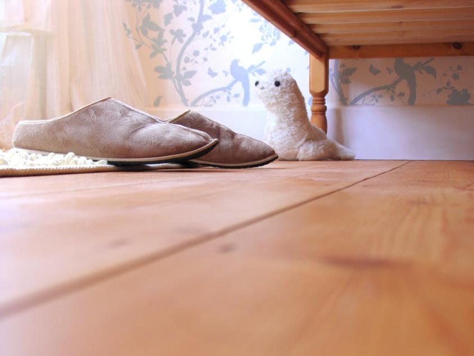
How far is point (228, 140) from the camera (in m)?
0.956
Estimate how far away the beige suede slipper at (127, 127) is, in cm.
84.0
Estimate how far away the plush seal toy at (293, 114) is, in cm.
162.3
